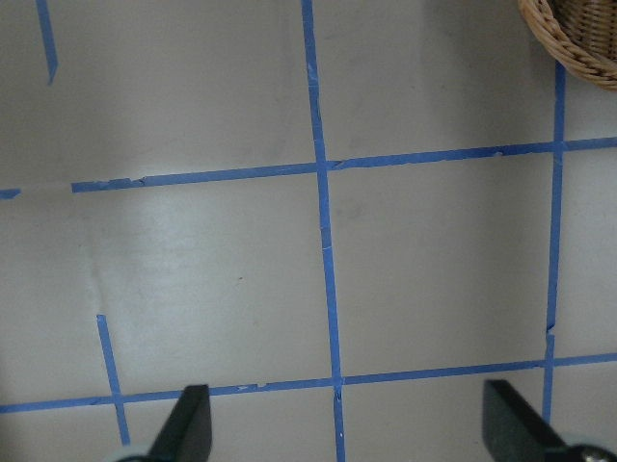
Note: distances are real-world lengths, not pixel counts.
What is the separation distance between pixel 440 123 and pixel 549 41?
0.113 metres

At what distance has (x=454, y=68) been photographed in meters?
0.423

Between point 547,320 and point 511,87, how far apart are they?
0.249 meters

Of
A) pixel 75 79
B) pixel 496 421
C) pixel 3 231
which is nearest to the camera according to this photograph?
pixel 496 421

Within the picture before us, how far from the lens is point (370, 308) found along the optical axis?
0.477 meters

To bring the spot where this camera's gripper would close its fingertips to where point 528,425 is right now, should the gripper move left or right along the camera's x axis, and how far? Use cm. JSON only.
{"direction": "right", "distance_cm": 4.5}

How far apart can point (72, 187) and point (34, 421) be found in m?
0.276

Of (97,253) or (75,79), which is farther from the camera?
(97,253)

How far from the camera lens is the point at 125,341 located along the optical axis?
1.581 feet

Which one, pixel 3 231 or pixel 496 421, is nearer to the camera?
pixel 496 421

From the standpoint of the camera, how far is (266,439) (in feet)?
1.679

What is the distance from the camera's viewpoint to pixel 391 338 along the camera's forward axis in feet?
1.592

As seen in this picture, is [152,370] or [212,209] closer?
[212,209]

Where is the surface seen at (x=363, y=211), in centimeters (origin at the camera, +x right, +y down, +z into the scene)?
(5.4, -2.0, 45.3)

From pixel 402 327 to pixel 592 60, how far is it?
30.0cm

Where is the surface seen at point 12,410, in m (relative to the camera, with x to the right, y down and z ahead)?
(-0.335, 0.202, 0.499)

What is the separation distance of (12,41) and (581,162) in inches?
21.99

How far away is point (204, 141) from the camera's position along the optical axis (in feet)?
1.427

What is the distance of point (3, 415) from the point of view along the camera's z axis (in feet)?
1.643

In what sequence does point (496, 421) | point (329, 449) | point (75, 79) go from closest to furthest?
point (496, 421) → point (75, 79) → point (329, 449)

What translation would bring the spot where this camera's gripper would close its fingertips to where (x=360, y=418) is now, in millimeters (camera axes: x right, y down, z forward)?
(44, 154, 347)

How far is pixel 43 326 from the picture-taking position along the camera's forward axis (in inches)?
18.78

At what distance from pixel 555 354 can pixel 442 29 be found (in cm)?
36.4

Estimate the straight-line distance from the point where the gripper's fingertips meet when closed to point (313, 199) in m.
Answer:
0.303

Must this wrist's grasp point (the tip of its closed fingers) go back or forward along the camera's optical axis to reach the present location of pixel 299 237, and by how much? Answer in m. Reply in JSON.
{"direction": "forward", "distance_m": 0.298}

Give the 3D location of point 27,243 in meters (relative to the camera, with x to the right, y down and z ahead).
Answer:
(-0.289, 0.012, 0.456)

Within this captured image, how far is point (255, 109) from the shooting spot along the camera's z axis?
1.406 ft
